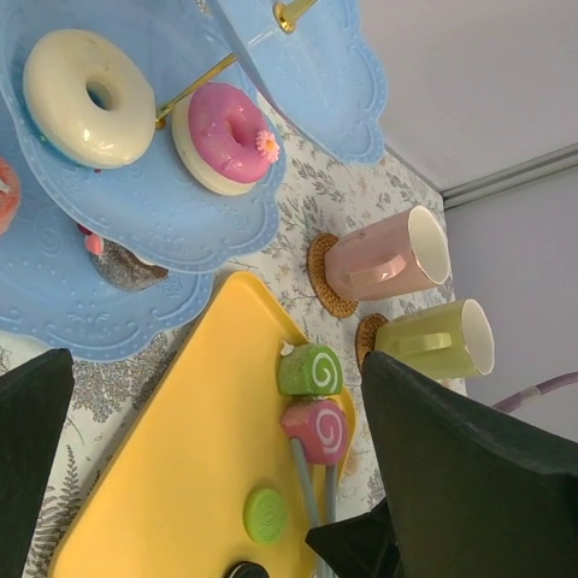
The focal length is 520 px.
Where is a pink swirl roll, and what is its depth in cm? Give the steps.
Location: (313, 422)
Endpoints: (298, 402), (342, 456)
Size in pixels = √((342 - 298)² + (456 - 402)²) = 70 px
True size ≈ 6.3 cm
Depth = focal length · true size / size in pixels = 520 · 6.3 / 70 = 46.8 cm
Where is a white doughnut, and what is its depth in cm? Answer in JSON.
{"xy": [78, 66], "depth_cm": 24.0}
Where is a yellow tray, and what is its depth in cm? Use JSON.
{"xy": [157, 529], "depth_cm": 36.0}
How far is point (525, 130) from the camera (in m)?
0.786
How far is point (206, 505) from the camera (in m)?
0.395
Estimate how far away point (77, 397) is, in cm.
34.5
